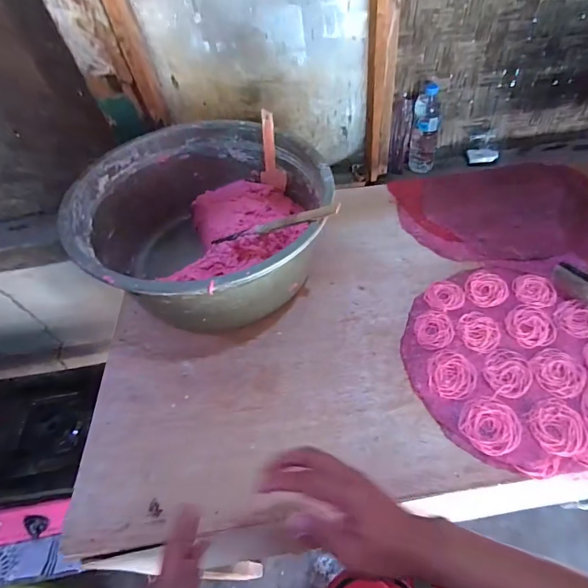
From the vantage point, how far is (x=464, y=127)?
1008 mm

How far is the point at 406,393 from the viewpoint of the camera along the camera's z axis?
0.571m

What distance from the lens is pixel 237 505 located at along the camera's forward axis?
50.9cm

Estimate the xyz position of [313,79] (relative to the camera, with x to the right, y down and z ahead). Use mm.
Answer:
(50, -470, 852)

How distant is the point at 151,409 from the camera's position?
591 millimetres

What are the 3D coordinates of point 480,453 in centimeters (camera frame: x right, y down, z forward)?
(26.1, 22.3, 50.2)

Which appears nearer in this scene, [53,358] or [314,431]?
[314,431]

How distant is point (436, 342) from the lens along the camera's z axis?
0.610 meters

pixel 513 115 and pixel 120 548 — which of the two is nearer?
pixel 120 548

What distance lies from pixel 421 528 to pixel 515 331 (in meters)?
0.406

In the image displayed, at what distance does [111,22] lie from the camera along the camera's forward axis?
69.5cm

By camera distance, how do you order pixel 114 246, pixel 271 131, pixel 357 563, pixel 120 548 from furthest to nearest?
pixel 114 246, pixel 271 131, pixel 120 548, pixel 357 563

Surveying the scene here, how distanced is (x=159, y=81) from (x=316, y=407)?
731mm

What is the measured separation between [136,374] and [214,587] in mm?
976

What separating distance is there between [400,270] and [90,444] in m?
0.571

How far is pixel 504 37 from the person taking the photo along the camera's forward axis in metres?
0.843

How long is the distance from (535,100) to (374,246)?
0.668 meters

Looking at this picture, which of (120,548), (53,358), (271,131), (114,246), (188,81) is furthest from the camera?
(53,358)

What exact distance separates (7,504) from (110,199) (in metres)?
0.758

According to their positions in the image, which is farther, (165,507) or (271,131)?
(271,131)

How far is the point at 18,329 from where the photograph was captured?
129.4cm

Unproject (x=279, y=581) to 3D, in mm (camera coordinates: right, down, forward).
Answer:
(-38, 935, 1240)

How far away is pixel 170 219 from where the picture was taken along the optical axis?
83.3cm
